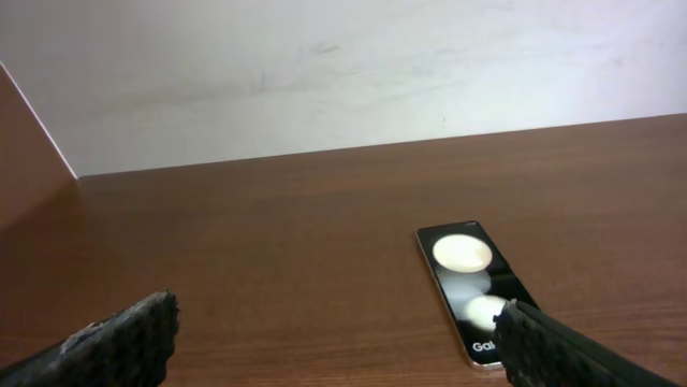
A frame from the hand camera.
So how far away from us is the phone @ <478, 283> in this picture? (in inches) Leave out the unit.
12.2
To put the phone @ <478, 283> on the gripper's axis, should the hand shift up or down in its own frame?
down
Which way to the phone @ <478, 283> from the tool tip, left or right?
right
